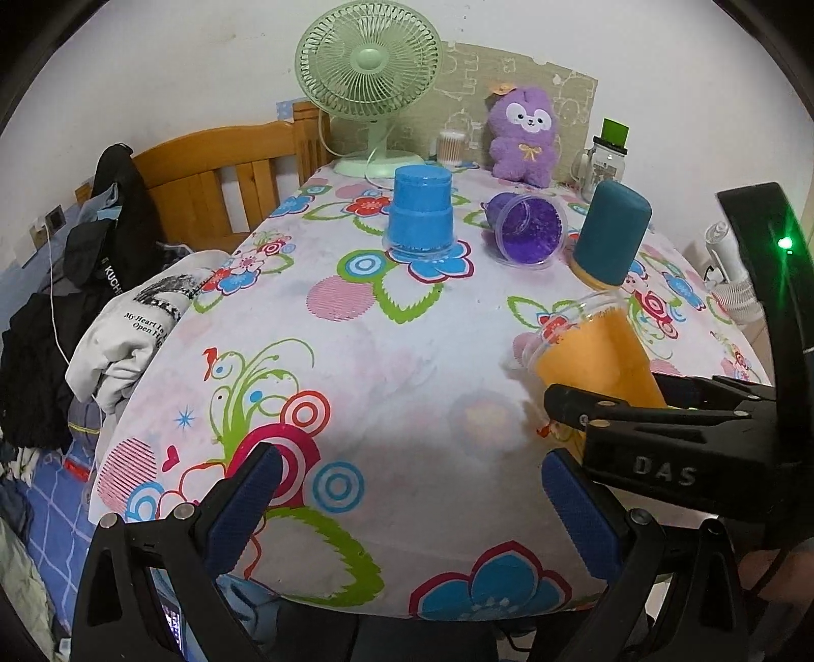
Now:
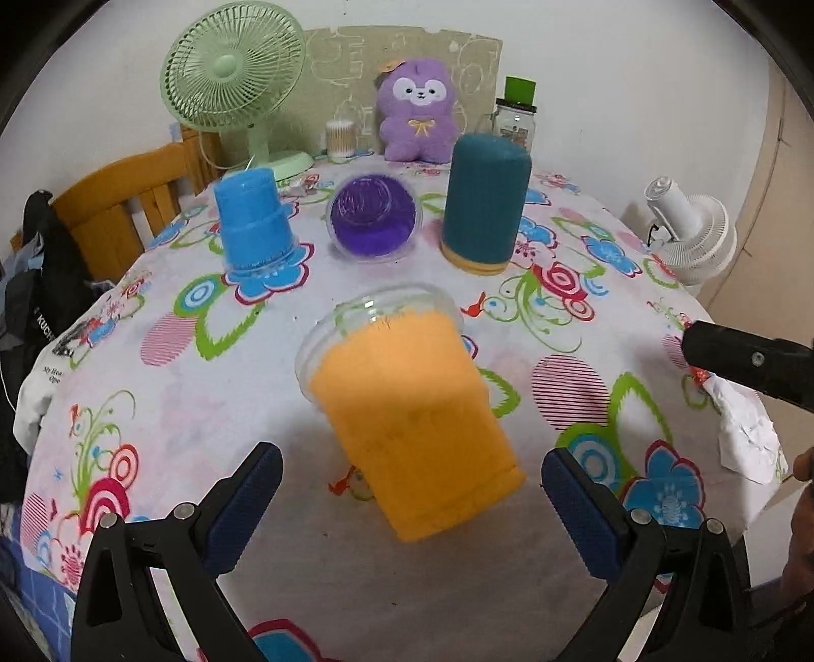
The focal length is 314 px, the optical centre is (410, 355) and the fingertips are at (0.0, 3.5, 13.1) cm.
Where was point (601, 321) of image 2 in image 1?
[683, 340]
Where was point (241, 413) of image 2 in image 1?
[450, 370]
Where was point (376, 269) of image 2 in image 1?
[528, 274]
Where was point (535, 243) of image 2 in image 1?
[632, 273]
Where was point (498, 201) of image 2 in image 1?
[625, 239]
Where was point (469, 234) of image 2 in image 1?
[599, 259]
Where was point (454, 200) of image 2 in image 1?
[589, 230]
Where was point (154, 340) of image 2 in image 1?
[323, 297]
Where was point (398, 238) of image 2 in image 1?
[547, 252]
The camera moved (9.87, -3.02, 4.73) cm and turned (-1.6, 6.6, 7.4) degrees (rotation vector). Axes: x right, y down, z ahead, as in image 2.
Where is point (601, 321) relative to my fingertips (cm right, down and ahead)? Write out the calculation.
Match in image 1: (683, 340)
Lens distortion: too large to triangulate
Estimated depth ≈ 22.2 cm
Right of the camera ≈ 15.7 cm
Down from the camera ≈ -2.8 cm
Offset = (right, down, depth) − fingertips = (15.7, -2.8, 22.2) − (0.0, 3.5, 13.1) = (15.7, -6.3, 9.1) cm
Between the fingers? no
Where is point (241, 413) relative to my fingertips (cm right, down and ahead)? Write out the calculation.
Match in image 1: (450, 370)
Lens distortion: too large to triangulate
Estimated depth ≈ 15.6 cm
Right of the camera ≈ -9.5 cm
Down from the camera ≈ 3.3 cm
Offset = (right, down, depth) − fingertips = (-9.5, 3.3, 15.6) − (0.0, 3.5, 13.1) = (-9.5, -0.2, 2.5) cm
Between the fingers? no
